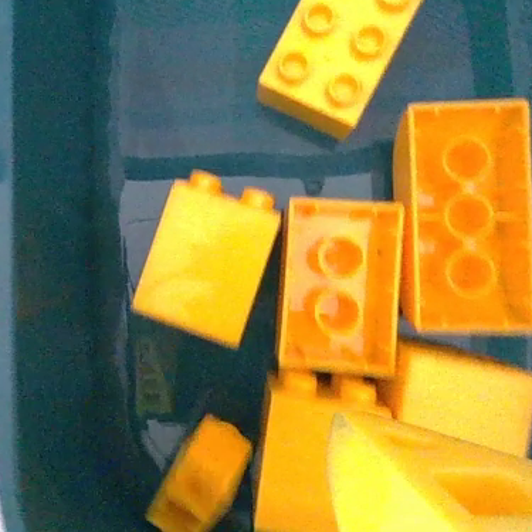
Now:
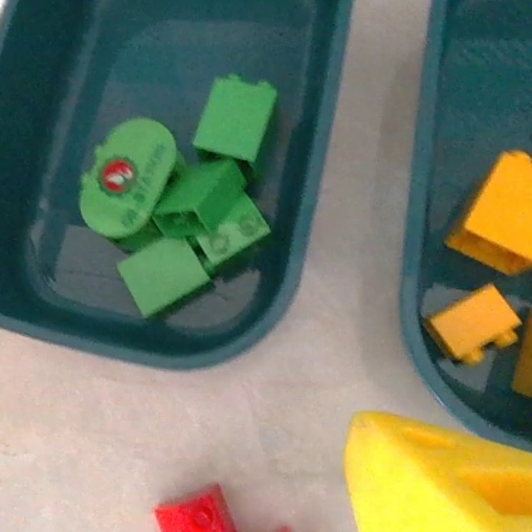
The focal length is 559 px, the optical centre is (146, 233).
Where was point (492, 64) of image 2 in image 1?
[185, 23]
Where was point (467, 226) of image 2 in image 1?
[137, 306]
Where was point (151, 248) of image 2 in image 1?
out of view
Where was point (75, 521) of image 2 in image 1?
out of view
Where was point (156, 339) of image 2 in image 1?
out of view
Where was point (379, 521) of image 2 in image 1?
on the gripper
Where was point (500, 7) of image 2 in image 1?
out of view
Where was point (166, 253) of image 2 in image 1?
out of view
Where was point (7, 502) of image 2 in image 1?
out of view
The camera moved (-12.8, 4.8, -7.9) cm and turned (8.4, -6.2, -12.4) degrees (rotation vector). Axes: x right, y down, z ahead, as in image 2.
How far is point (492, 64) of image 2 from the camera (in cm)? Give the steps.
Same point in image 1: (185, 23)
Lens distortion: small
Corrected for the turn = (185, 23) rotated by (-8.4, 6.2, 12.4) degrees = (278, 128)
Shift in x = 278 - 492 = -214 px
Pixels from centre = 278 - 146 = 132 px
Depth = (focal length * move right - pixels from centre * move ahead) / shift = (559 * (-12.8) - 132 * (-7.9)) / (-214) = (-7155.2 - (-1042.8)) / (-214) = -6112.4 / (-214) = 28.6 cm
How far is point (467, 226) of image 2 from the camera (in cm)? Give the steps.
Same point in image 1: (137, 306)
Lens distortion: small
Corrected for the turn = (137, 306) rotated by (-8.4, 6.2, 12.4) degrees = (173, 394)
Shift in x = 173 - 467 = -294 px
Pixels from centre = 173 - 146 = 27 px
Depth = (focal length * move right - pixels from centre * move ahead) / shift = (559 * (-12.8) - 27 * (-7.9)) / (-294) = (-7155.2 - (-213.3)) / (-294) = -6941.9 / (-294) = 23.6 cm
